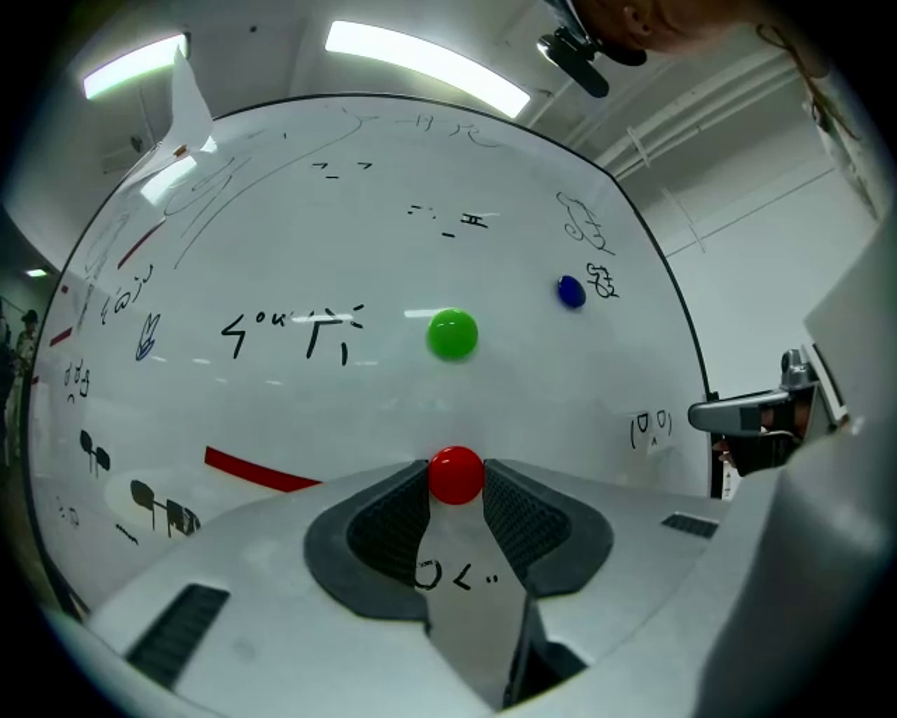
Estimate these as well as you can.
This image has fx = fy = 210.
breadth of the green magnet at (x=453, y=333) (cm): 2.9
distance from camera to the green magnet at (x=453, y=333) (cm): 11.9
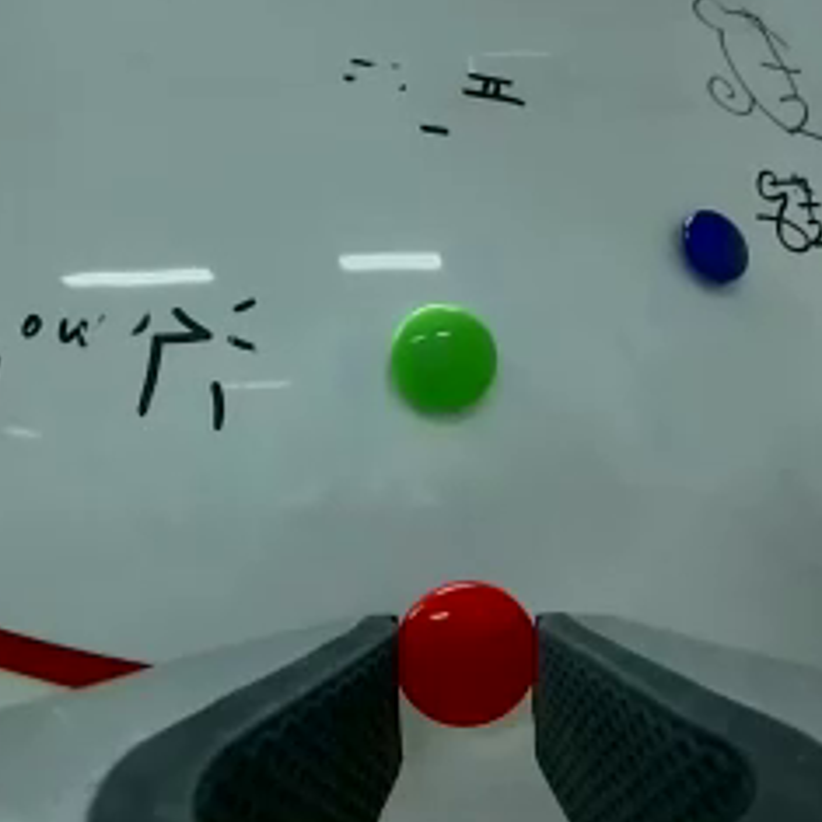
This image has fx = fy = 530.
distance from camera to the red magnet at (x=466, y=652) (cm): 10.9
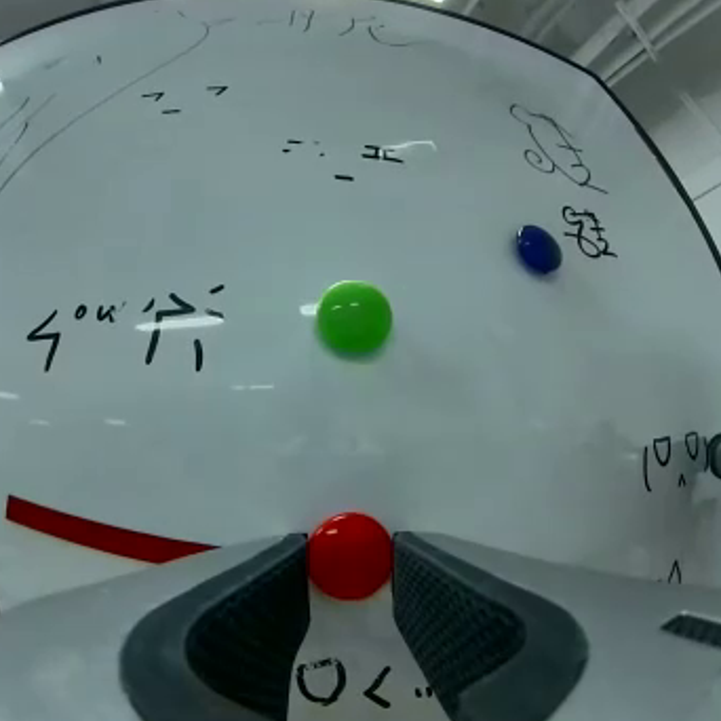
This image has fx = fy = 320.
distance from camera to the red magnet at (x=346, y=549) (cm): 10.9
